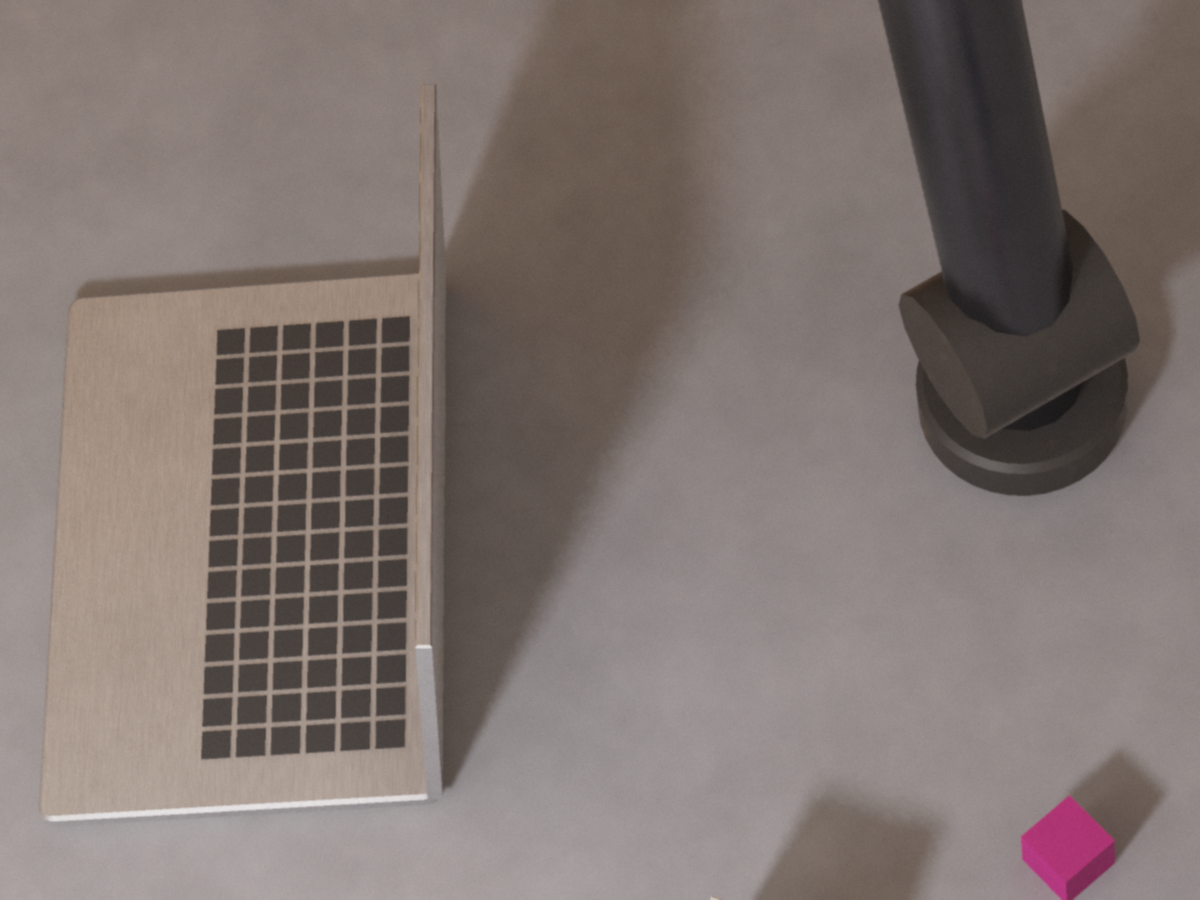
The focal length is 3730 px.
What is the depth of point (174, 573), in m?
2.060
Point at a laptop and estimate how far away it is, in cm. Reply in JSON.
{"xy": [252, 546], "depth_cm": 206.0}
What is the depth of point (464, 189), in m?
2.162
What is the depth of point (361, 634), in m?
2.027
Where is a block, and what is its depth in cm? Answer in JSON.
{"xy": [1068, 849], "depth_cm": 190.0}
